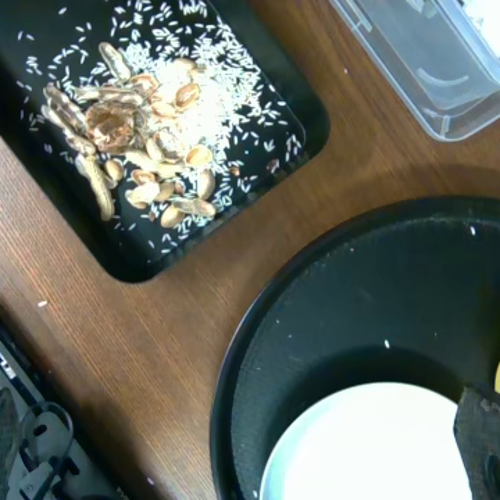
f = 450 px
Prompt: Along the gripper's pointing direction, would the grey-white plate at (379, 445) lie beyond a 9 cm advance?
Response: yes

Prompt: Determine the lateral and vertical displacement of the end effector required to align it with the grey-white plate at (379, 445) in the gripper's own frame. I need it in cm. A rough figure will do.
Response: 11 cm right, then 22 cm down

